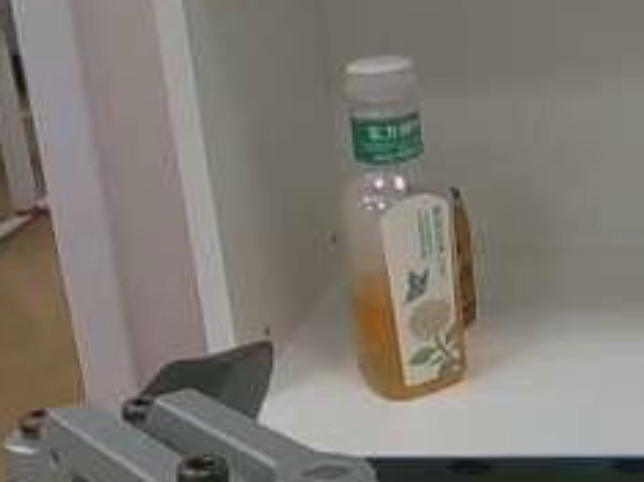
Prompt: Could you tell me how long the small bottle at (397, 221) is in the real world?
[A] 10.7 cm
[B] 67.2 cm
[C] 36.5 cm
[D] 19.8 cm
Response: [D]

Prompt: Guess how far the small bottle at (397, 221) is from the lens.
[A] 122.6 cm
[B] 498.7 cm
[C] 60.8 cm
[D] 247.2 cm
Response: [C]

